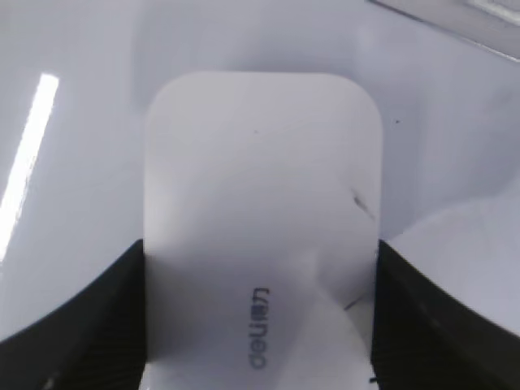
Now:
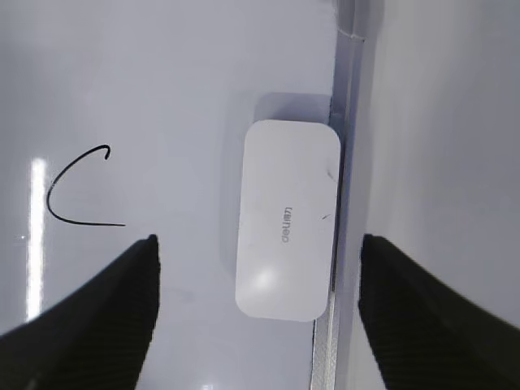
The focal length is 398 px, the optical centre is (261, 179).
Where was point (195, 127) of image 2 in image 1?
out of view
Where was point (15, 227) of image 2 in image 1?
out of view
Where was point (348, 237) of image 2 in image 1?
out of view
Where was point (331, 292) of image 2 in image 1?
out of view
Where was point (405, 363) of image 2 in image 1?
on the gripper
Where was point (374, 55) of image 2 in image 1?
out of view
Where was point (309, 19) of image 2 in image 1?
out of view
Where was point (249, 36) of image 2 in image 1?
out of view
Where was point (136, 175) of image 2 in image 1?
out of view
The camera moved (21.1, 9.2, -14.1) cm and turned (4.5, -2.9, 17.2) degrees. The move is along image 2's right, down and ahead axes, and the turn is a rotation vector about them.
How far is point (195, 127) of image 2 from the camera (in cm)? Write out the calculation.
Same point in image 1: out of view, so can't triangulate
Depth by eye ≈ 28.3 cm
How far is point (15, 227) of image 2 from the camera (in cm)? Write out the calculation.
Same point in image 1: out of view, so can't triangulate
Depth by eye ≈ 29.9 cm
